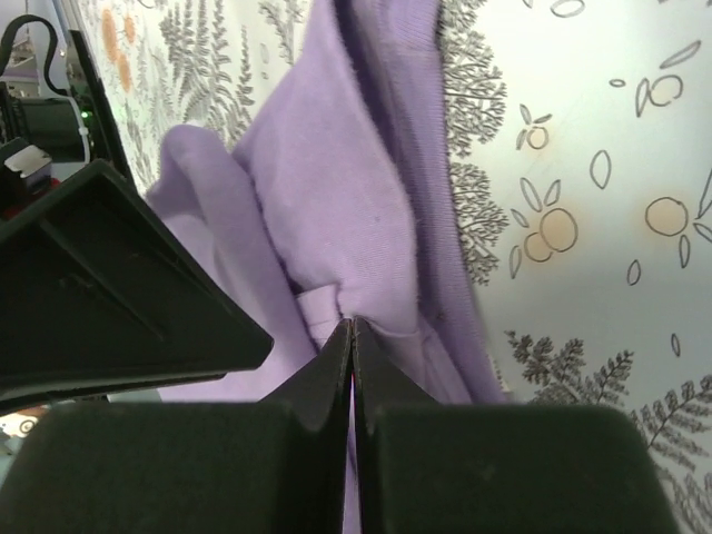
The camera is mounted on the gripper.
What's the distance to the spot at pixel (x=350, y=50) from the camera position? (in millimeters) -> 142 mm
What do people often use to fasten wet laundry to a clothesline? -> Clothespins
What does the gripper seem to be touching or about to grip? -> Purple fabric
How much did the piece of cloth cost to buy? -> The photo can't show what the cloth cost.
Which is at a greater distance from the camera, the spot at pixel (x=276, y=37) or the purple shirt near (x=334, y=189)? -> The spot at pixel (x=276, y=37)
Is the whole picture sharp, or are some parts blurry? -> Some parts are a little soft or blurry, but the main pattern and fabric are easy to make out.
